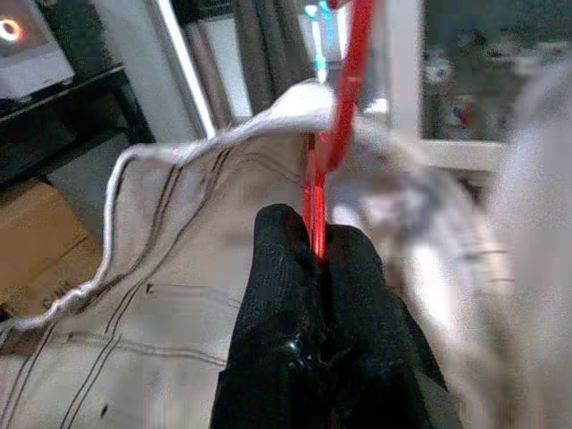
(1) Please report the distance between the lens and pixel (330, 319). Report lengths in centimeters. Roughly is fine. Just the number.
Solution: 6
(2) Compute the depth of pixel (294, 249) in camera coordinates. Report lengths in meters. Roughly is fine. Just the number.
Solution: 0.07
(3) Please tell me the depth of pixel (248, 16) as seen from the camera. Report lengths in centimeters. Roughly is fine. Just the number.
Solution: 102
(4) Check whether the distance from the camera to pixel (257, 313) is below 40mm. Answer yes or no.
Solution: No
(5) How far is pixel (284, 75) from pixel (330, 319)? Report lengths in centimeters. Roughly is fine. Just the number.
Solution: 109
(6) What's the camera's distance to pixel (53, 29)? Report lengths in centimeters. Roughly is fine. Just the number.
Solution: 106
